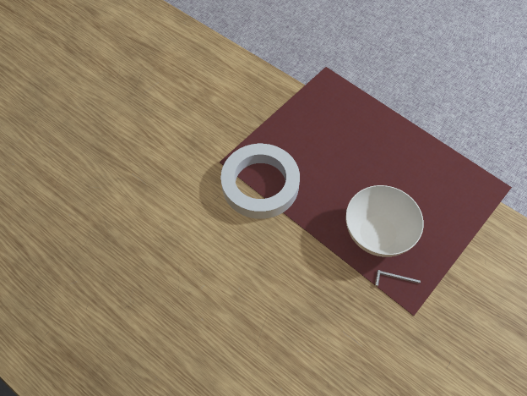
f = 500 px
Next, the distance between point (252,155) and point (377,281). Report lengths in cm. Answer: Around 25.6 cm
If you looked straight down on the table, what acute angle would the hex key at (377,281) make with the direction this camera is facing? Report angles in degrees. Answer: Around 75 deg
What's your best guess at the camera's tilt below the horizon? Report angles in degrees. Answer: Around 61 deg
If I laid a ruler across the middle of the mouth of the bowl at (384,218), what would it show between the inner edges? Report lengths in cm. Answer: Around 10.2 cm
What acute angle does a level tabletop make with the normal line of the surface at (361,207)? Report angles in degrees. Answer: Around 36 deg
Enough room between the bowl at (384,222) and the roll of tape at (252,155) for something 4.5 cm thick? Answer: Yes
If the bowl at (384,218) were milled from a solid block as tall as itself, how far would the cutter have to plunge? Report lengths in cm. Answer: Around 4.4 cm
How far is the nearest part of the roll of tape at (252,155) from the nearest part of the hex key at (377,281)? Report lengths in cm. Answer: Around 15.4 cm
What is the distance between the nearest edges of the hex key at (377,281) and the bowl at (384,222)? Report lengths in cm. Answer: Around 2.1 cm
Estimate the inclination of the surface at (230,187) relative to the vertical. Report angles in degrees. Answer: Around 90 deg
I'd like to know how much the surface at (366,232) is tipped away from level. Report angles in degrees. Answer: Around 0 deg
